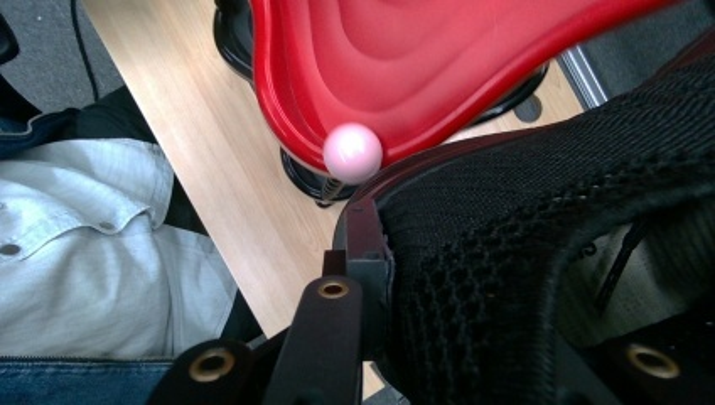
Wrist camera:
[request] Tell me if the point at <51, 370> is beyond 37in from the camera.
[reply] no
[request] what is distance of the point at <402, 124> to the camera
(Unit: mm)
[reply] 215mm
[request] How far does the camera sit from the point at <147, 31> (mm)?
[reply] 515mm
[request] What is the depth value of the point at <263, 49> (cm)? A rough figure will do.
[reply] 22cm
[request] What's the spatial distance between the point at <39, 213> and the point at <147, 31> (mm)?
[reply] 282mm
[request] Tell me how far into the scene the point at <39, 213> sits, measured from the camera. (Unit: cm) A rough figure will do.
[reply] 42cm
